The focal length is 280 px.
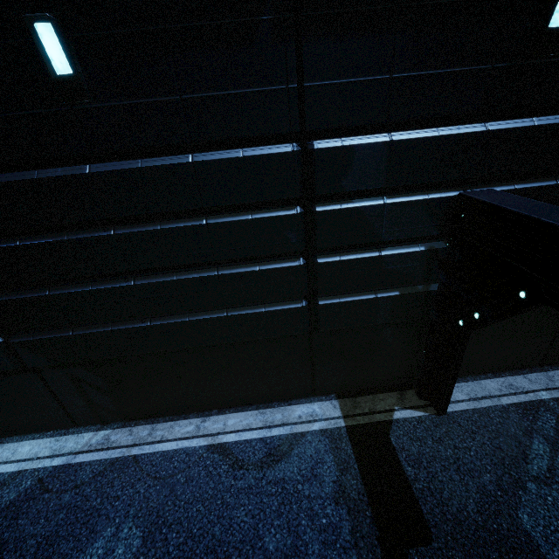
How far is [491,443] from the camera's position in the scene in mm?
5852

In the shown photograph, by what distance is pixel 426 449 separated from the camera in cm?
586

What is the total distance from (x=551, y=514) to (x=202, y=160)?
8200 mm

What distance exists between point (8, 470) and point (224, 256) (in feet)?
23.3

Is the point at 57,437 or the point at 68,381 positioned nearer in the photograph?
the point at 68,381

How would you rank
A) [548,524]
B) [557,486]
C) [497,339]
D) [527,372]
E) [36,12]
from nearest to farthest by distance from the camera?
1. [36,12]
2. [548,524]
3. [557,486]
4. [497,339]
5. [527,372]

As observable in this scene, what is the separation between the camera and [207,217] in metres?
4.61

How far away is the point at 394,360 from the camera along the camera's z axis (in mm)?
6797

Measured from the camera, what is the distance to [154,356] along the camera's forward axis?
612 cm

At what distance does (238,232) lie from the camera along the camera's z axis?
4.71 m

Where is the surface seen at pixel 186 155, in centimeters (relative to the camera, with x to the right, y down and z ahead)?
(-138, -183, 415)

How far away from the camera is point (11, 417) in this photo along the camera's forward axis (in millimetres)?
6656

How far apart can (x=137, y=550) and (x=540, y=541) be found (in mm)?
6689

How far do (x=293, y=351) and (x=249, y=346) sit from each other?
39.7 inches

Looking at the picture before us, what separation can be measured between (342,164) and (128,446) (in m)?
7.54

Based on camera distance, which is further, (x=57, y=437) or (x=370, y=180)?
(x=57, y=437)

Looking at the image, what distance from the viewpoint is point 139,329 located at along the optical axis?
18.0 feet

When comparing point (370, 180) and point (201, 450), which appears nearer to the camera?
point (370, 180)

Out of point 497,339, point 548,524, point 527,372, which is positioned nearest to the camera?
point 548,524

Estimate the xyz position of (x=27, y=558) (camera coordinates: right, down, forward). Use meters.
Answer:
(-4.41, 4.88, 4.89)

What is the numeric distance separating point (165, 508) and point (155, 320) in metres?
3.59

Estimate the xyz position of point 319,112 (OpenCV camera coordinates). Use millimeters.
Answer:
(589, -2478, 4141)

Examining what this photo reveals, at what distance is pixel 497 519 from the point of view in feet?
15.7
